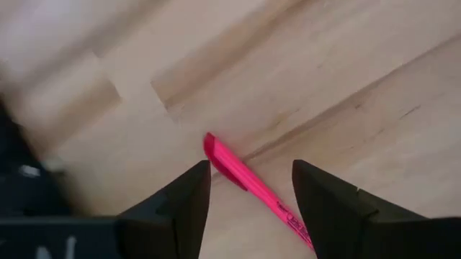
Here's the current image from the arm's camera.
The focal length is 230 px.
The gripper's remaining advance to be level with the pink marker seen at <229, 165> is 6.5 centimeters.
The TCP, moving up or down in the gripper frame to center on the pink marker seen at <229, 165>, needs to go 3.1 centimeters down.
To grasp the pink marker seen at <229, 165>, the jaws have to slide left.
